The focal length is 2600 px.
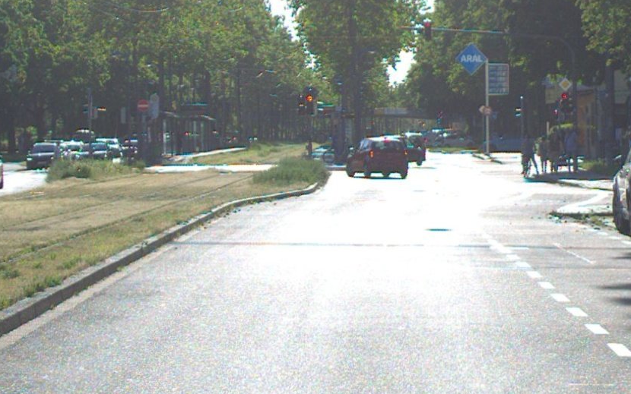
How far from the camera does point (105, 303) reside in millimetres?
24102

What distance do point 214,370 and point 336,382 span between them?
1061 millimetres

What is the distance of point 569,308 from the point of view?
2405cm

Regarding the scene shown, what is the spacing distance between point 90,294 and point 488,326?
4.67m

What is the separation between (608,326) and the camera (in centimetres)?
2156

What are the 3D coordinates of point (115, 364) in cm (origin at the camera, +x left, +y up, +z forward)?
(137, -114, 1793)

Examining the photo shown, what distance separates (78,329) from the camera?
824 inches

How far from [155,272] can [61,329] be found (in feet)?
28.3

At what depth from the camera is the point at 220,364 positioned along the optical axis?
17899 millimetres

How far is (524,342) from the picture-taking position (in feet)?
65.1

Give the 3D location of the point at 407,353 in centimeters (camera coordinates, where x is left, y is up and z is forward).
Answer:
(-66, -113, 1892)

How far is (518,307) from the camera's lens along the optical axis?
23.8 meters

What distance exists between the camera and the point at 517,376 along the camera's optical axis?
17.2 m

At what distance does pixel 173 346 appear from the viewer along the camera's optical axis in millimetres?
19384

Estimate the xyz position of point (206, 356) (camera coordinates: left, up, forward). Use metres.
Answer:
(0.78, -1.13, 18.61)
